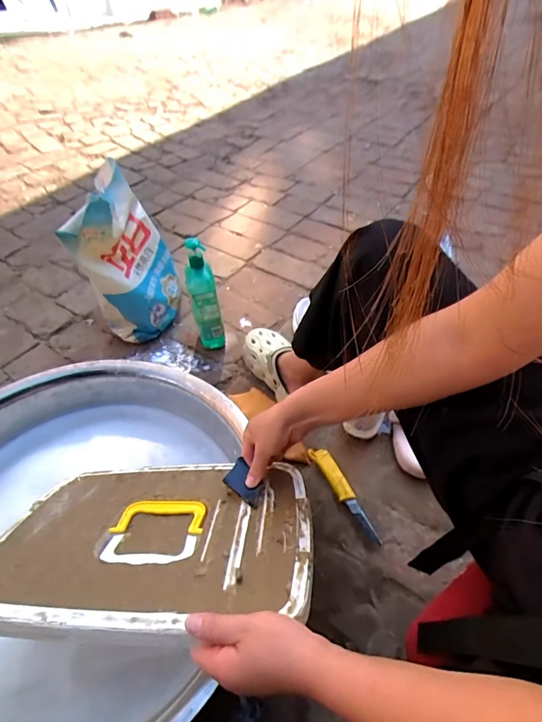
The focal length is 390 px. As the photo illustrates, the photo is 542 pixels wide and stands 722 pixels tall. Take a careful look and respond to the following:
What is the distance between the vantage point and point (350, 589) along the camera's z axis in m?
0.642

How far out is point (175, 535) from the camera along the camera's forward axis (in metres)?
0.490

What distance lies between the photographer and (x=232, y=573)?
41.8cm

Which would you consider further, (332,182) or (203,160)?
(203,160)

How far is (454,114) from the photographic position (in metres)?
2.198

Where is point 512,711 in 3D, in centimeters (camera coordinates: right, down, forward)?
(15.5, 22.5, 25.2)

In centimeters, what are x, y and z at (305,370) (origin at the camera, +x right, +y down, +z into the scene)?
(7.0, 1.9, 79.2)

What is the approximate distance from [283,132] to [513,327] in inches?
77.23

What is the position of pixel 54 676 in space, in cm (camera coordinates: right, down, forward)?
(-29.6, 43.2, 53.9)

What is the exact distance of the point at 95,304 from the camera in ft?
3.758

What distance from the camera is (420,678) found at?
28.9 cm

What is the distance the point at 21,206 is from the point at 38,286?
655mm

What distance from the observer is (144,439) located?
76.7 centimetres

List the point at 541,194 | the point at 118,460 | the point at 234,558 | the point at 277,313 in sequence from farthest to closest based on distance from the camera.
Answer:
the point at 541,194 > the point at 277,313 > the point at 118,460 > the point at 234,558

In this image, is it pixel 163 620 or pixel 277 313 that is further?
pixel 277 313

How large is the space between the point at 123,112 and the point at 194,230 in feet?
4.919

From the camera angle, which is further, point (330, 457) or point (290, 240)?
point (290, 240)

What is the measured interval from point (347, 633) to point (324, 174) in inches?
63.43

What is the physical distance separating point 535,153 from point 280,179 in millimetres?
1101

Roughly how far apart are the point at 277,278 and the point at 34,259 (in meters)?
0.834

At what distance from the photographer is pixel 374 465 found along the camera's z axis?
0.793 m

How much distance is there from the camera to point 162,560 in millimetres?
449

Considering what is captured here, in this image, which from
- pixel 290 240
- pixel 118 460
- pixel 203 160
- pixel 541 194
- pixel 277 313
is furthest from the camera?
pixel 203 160
